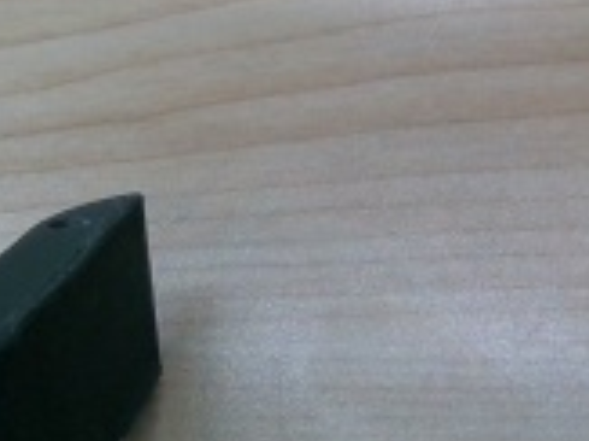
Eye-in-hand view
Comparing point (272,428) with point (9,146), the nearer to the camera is point (272,428).
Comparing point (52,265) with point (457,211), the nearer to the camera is point (52,265).
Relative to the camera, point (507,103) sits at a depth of 5 inches.
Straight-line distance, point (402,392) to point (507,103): 2 inches.
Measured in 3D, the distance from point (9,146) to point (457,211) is 3 inches.
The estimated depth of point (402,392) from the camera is 4 inches.
